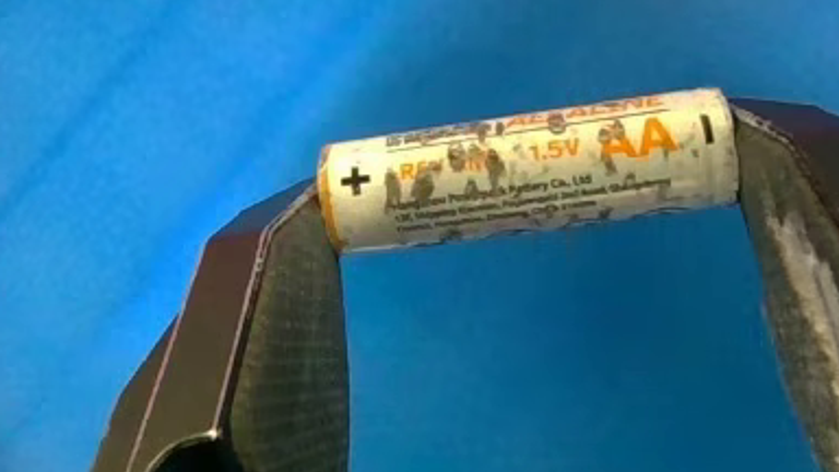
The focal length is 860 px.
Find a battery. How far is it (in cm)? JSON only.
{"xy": [612, 160], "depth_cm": 9.5}
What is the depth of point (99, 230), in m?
0.154
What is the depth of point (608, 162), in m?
0.095
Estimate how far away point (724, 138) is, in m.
0.094
